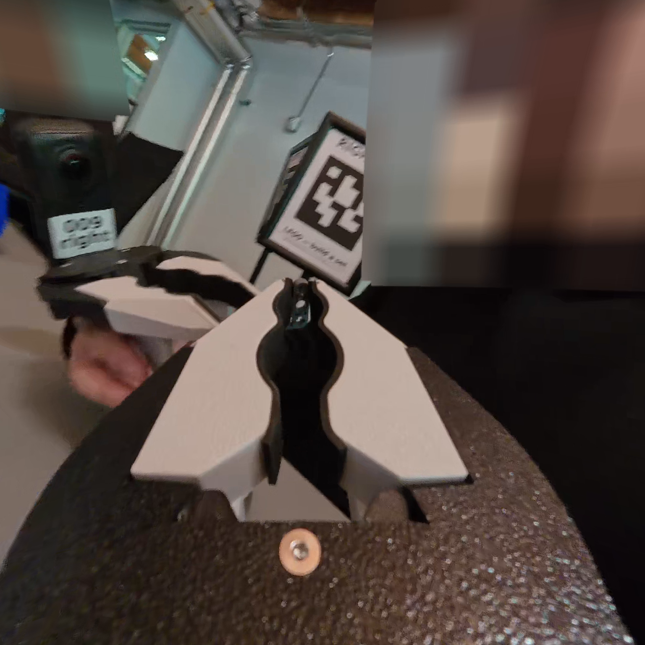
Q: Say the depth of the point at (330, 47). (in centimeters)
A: 323.1 centimeters.
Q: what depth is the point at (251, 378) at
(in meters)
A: 0.085 meters.
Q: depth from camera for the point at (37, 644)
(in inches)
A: 1.6 inches.
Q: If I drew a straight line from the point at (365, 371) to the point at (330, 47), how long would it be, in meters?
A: 4.101 meters.
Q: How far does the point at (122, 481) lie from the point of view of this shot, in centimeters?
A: 6.1 centimeters.
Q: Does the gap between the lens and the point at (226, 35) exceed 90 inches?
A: Yes.
